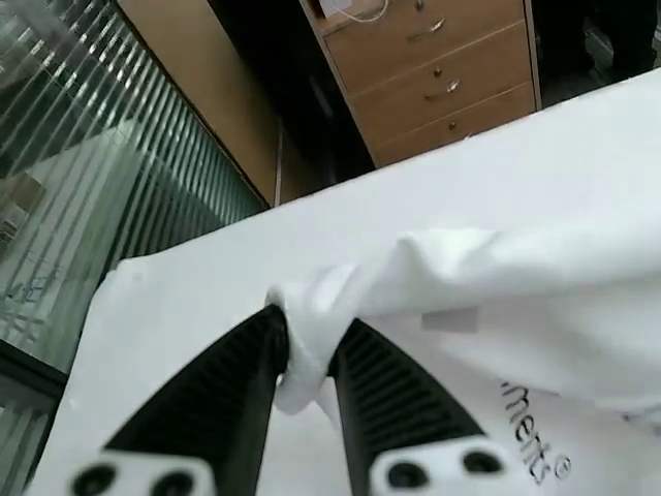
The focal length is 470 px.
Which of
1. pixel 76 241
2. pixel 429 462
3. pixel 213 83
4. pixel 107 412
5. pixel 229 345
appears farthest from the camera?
pixel 213 83

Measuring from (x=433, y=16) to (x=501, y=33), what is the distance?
0.635 feet

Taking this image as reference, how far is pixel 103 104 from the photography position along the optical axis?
2.766ft

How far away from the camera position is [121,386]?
0.51 m

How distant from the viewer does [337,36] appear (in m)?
1.24

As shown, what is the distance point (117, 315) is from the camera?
1.889 feet

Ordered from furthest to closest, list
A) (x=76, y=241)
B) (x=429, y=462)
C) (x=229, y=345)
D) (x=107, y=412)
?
(x=76, y=241), (x=107, y=412), (x=229, y=345), (x=429, y=462)

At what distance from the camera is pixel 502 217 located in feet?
1.52

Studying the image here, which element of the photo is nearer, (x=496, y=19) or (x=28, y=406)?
(x=28, y=406)

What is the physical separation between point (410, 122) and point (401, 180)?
3.161 feet

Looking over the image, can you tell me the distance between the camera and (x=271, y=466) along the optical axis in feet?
1.31

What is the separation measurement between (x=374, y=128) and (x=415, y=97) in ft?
0.50

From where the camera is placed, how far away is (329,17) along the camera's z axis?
1.21m

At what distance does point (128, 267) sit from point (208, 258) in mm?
124

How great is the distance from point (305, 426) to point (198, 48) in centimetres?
106.0

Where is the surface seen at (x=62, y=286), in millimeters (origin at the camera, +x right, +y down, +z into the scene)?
(-358, 62, 658)

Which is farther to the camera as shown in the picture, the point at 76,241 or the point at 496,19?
the point at 496,19

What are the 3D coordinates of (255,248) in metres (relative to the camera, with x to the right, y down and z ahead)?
(-0.076, 0.008, 0.556)

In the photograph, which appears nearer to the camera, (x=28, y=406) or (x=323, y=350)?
(x=323, y=350)

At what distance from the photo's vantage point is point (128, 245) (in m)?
0.80

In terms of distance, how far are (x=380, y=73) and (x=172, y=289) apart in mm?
983

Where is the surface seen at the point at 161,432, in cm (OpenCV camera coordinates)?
(-2.8, 3.3, 8.3)

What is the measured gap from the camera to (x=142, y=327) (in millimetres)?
551
